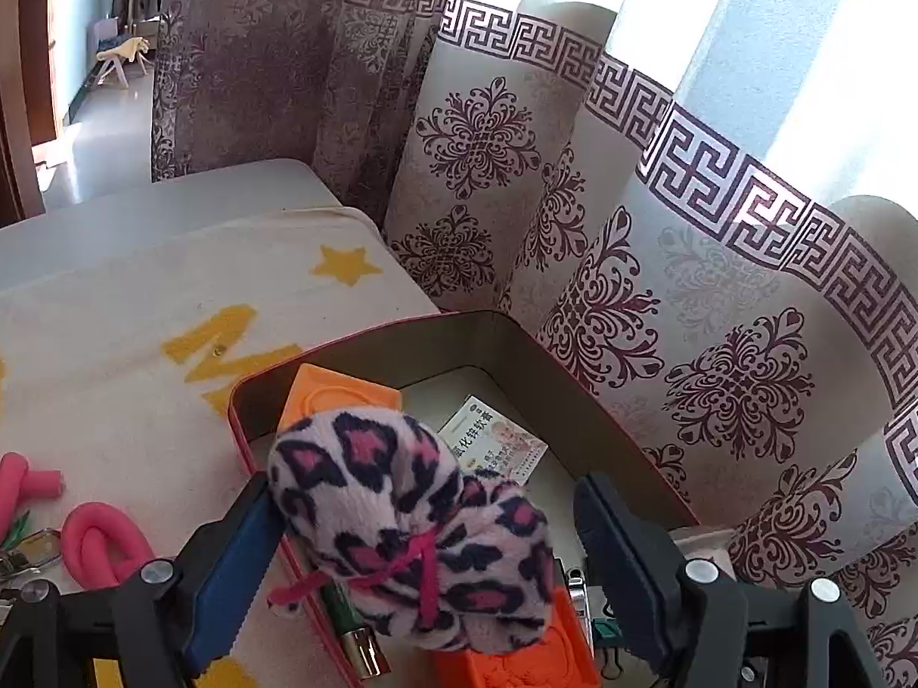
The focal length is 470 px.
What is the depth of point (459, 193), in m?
0.482
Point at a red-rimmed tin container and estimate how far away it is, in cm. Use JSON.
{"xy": [265, 385], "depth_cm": 21.9}
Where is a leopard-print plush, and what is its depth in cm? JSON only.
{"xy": [416, 517], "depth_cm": 10.0}
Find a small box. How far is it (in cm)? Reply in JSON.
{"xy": [491, 438], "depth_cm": 22.8}
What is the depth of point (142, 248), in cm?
33.9
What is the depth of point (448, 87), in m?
0.389
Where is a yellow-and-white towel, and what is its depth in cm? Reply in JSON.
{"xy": [83, 313], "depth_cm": 28.0}
